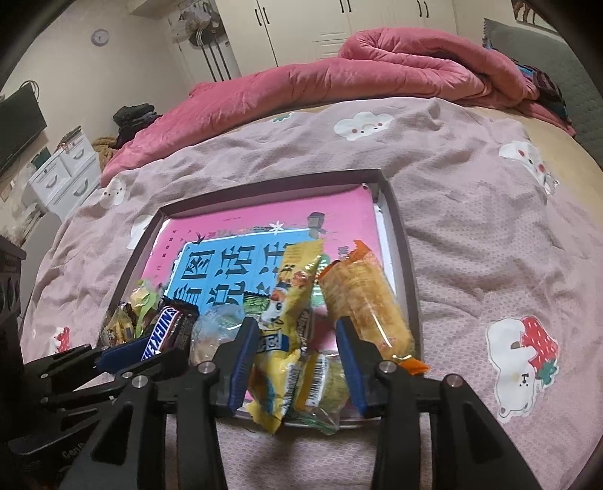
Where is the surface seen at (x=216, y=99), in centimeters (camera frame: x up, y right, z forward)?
(48.7, -24.5, 52.9)

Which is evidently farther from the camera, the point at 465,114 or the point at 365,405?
the point at 465,114

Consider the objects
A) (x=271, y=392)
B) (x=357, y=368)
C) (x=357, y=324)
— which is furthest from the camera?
(x=357, y=324)

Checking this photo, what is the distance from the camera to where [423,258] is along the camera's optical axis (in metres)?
0.176

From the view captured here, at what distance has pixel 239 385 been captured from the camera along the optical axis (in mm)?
75

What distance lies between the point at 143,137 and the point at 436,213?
0.844 metres

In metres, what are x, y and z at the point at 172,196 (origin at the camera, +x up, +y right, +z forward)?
(0.108, -0.207, 0.325)

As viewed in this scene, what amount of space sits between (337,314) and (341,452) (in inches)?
3.86

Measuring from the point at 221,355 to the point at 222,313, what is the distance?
74 millimetres

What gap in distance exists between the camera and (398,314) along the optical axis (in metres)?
0.131

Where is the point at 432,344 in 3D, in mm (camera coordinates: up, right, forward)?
(-59, 97, 141)

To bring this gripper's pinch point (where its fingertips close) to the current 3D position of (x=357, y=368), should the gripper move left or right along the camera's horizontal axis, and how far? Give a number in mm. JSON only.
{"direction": "right", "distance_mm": 22}

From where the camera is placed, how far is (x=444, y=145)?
24.2 centimetres

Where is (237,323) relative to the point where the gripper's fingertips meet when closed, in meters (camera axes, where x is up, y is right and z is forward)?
(-0.004, -0.044, 0.022)

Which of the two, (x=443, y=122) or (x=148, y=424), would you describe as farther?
(x=443, y=122)

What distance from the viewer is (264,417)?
109mm

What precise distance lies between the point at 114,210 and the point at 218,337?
0.467m

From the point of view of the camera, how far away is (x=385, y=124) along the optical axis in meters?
0.304

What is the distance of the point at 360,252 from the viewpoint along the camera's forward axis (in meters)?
0.164

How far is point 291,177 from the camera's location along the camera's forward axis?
9.67 inches

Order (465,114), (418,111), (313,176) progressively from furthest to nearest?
(465,114), (418,111), (313,176)

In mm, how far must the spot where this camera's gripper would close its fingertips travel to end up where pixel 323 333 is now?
39

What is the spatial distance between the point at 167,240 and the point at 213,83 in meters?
1.286

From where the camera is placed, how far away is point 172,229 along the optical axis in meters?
0.288

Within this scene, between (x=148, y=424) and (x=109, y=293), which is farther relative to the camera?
(x=109, y=293)

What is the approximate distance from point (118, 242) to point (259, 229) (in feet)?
0.882

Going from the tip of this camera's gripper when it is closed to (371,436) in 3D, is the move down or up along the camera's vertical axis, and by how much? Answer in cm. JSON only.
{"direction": "down", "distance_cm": 7.7}
